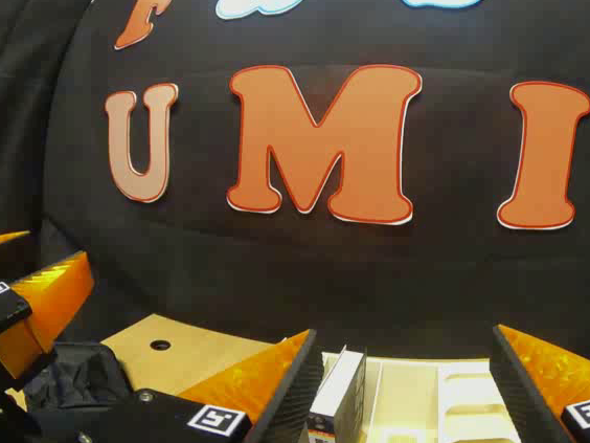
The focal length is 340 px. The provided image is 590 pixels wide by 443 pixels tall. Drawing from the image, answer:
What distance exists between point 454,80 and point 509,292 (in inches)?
18.22

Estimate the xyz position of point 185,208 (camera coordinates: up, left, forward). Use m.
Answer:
(0.027, 0.250, 0.740)

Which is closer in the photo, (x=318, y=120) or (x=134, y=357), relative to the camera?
(x=318, y=120)

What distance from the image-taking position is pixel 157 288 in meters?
0.861

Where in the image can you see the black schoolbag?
(73, 380)

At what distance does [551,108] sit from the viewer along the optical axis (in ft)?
1.378

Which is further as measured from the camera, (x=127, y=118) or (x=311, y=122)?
(x=127, y=118)

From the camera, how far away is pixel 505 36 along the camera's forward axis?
42.3 cm

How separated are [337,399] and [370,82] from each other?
531 mm

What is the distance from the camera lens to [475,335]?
58.9 cm

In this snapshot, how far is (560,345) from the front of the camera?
0.528 metres

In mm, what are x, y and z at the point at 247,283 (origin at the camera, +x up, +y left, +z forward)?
(-153, 110, 738)

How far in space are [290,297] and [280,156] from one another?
1.082 ft

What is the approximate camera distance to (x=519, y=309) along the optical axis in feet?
1.770

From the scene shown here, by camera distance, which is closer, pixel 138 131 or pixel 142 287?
pixel 138 131

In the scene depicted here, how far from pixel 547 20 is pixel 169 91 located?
0.800 meters

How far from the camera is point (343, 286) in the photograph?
651 millimetres

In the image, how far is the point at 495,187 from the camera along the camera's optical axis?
493 mm
